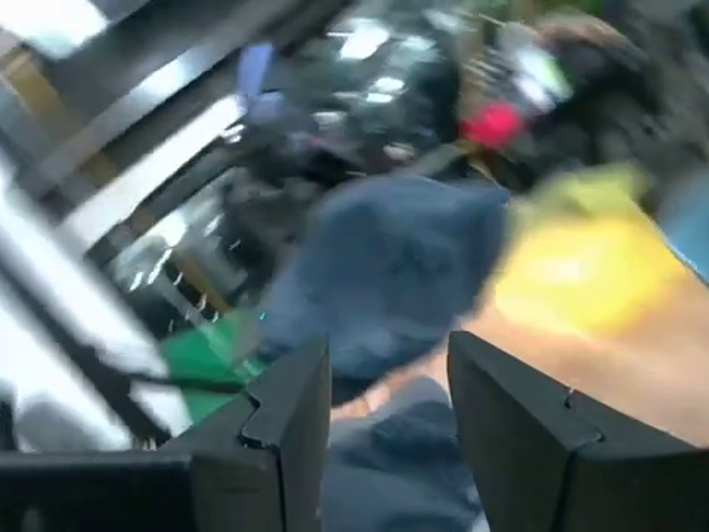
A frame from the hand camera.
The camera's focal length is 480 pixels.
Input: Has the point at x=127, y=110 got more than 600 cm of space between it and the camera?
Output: no
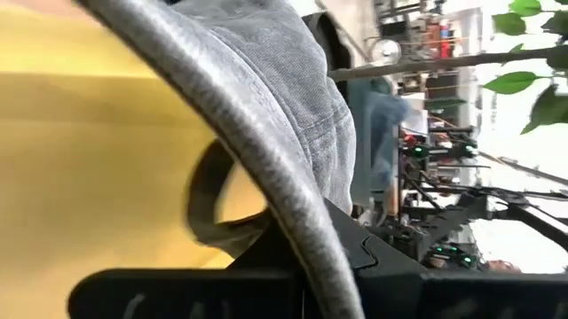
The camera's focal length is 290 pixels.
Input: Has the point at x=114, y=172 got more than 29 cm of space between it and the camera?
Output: no
